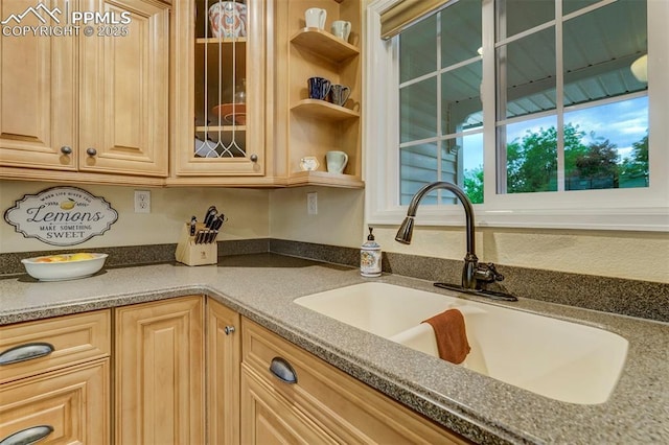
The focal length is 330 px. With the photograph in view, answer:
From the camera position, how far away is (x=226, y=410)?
105 centimetres

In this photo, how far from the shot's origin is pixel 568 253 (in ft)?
3.06

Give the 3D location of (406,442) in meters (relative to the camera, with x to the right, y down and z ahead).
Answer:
(0.12, 0.35, 0.53)

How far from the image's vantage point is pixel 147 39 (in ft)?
4.56

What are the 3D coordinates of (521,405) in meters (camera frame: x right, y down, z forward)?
(0.25, 0.25, 0.44)

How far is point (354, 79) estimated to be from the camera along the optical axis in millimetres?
1581

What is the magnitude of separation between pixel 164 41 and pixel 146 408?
4.77ft

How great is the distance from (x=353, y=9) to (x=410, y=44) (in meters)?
0.33

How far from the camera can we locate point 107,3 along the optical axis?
1.29 meters

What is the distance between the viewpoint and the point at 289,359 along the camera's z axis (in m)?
0.78

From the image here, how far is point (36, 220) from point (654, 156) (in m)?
2.16

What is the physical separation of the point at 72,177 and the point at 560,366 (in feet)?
5.44

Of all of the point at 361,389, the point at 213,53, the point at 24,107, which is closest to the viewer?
the point at 361,389

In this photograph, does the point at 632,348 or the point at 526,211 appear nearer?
the point at 632,348

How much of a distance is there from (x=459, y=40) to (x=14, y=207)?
2.03 meters

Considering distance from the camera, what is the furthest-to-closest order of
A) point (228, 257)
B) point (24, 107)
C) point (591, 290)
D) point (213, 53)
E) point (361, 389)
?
point (228, 257)
point (213, 53)
point (24, 107)
point (591, 290)
point (361, 389)

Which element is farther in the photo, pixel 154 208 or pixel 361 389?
pixel 154 208

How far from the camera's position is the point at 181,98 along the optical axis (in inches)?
56.2

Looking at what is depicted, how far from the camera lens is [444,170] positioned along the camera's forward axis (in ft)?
4.73

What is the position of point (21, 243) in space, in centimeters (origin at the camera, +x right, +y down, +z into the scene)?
(-130, 9, 136)

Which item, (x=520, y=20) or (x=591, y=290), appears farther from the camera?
(x=520, y=20)

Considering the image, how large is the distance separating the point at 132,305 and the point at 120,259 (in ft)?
2.08

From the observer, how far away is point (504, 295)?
101cm
